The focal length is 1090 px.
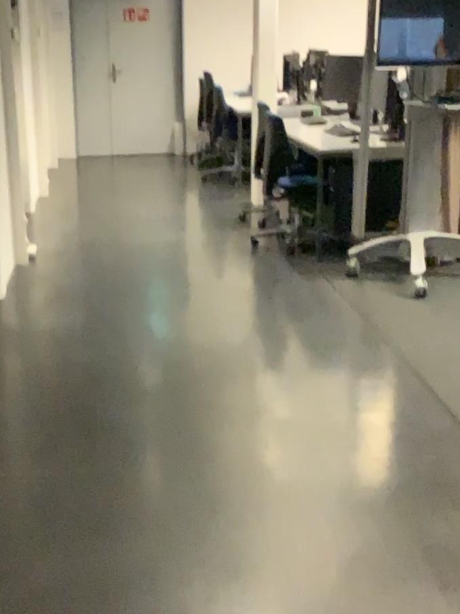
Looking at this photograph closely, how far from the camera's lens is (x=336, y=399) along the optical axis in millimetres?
4655

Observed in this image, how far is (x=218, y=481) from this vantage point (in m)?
3.78

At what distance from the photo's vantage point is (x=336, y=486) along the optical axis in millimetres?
3754

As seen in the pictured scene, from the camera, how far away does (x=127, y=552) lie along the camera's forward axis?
10.6ft
